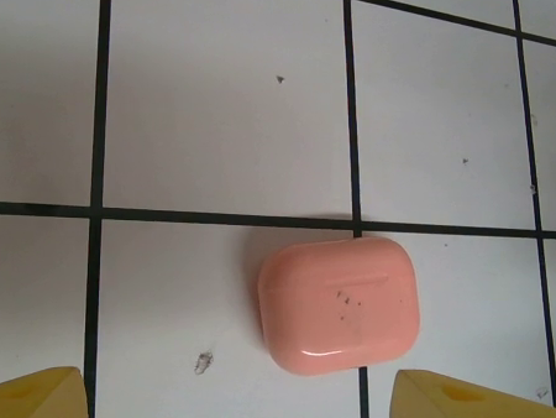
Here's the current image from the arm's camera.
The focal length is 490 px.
Question: What's the range from the camera to pixel (507, 385), in metres?
Answer: 0.217 m

Question: camera to the pink charging case at pixel (339, 306) distance pls
Give it in metres.
Answer: 0.165 m

Question: In this image, which is closer: pixel (79, 365) or pixel (350, 210)?
Answer: Pixel (79, 365)

